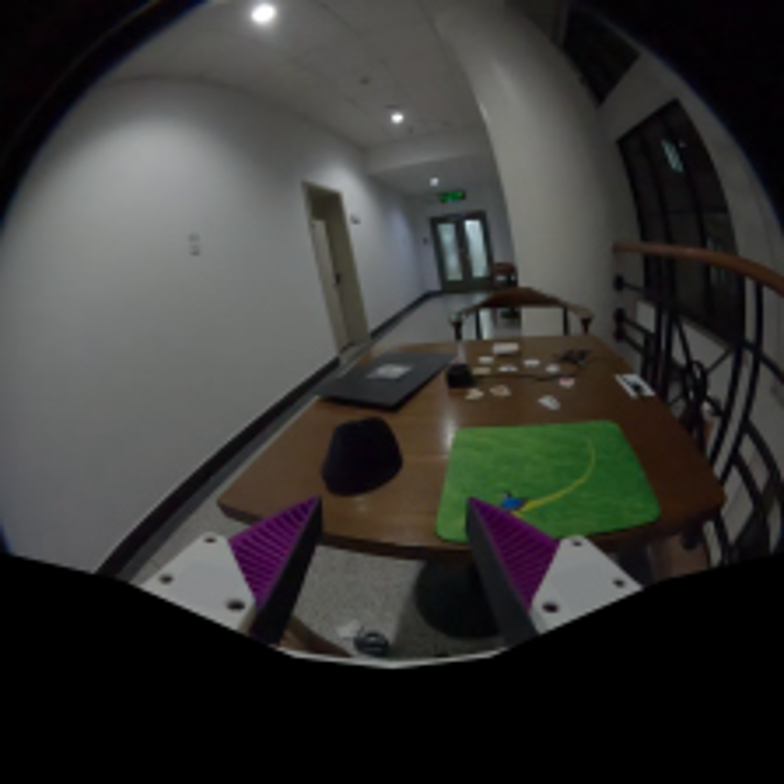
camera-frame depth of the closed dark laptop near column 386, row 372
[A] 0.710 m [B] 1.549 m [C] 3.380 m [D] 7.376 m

A

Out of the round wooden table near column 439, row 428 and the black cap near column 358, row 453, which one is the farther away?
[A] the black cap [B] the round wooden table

B

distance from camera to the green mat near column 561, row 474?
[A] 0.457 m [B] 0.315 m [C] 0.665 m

B

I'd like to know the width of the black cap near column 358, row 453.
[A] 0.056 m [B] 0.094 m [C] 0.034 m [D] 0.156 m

B

